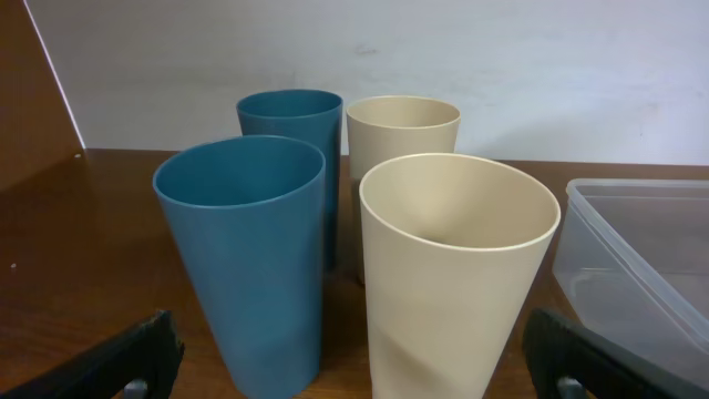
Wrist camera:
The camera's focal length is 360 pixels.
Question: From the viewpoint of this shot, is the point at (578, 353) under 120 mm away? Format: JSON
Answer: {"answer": true}

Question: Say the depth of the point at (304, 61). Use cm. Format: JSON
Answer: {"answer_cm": 56.3}

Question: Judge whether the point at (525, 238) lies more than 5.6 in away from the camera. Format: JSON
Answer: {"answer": true}

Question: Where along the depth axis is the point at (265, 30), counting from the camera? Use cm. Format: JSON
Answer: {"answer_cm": 54.5}

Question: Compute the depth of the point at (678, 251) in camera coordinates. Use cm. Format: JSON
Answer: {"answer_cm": 34.8}

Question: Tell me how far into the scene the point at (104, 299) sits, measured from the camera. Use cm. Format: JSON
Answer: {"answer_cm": 33.5}

